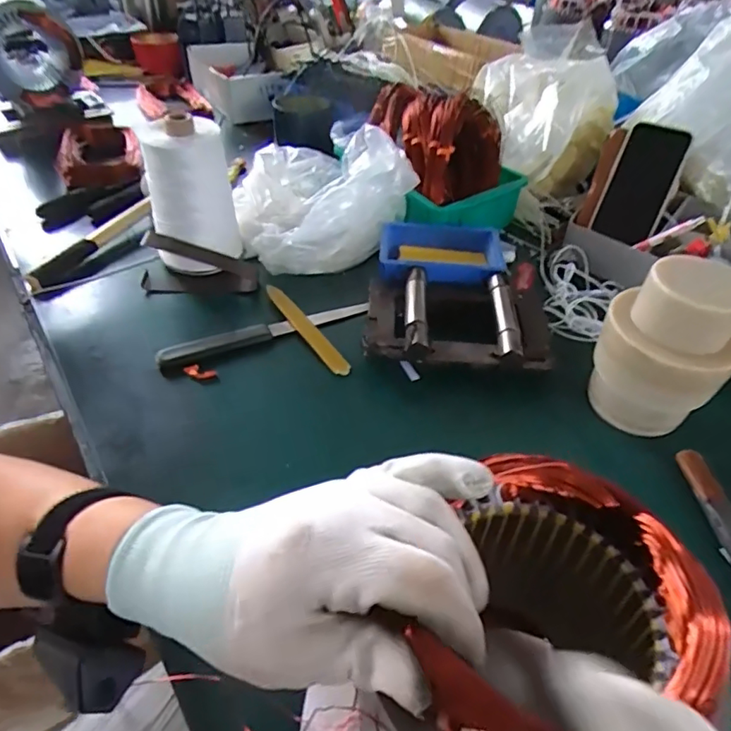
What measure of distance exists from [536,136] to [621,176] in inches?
4.88

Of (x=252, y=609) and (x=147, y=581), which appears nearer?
(x=252, y=609)

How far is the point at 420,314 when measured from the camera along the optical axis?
0.577 metres

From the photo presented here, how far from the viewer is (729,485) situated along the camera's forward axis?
524mm

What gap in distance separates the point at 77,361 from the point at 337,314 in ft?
0.956

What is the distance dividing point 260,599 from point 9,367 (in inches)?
71.70

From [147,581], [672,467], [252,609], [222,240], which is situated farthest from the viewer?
[222,240]

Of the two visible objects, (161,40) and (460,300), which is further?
(161,40)

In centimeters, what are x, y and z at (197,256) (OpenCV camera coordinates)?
(-20.1, -13.0, 64.1)

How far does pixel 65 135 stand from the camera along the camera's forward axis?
960mm

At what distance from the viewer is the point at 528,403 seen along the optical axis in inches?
21.20

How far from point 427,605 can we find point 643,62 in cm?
129.0

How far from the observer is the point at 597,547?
27.3 centimetres

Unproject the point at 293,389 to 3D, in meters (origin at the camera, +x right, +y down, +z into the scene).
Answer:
(-0.076, 0.025, 0.573)

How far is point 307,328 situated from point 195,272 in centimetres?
18.6

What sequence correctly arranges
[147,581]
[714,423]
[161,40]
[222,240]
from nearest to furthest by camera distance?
[147,581]
[714,423]
[222,240]
[161,40]

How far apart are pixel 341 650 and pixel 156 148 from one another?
0.556 metres

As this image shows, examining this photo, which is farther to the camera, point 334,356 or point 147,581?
point 334,356

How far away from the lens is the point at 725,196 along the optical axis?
2.213 ft

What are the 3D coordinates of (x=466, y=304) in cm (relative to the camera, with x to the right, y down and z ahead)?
(11.6, -7.0, 62.0)

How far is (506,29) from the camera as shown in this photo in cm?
120.9

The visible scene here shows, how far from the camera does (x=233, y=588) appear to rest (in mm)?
209

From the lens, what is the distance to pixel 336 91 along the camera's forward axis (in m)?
0.924
